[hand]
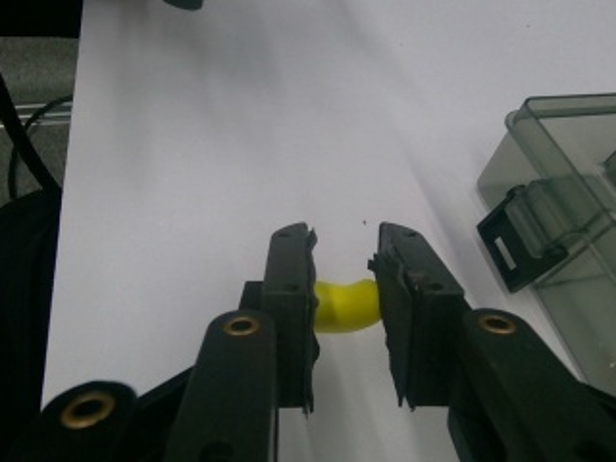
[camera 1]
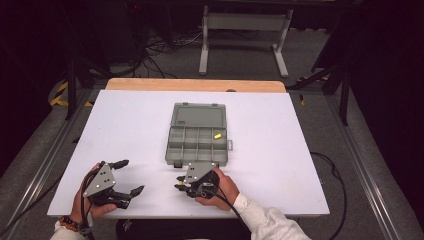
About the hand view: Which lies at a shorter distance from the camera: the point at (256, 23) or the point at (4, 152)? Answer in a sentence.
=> Comparing how far the point at (256, 23) and the point at (4, 152) are from the camera, the nearer is the point at (256, 23).
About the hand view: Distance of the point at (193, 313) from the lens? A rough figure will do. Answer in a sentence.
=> In camera coordinates, the point at (193, 313) has a depth of 13 cm.
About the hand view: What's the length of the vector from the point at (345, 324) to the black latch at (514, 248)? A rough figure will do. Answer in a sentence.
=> The straight-line distance between the point at (345, 324) and the black latch at (514, 248) is 8 cm.
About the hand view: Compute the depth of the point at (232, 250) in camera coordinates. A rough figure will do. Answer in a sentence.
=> The point at (232, 250) appears at a camera distance of 15 cm.
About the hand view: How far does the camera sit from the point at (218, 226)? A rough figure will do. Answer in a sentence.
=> The picture puts the point at (218, 226) at a depth of 15 cm.
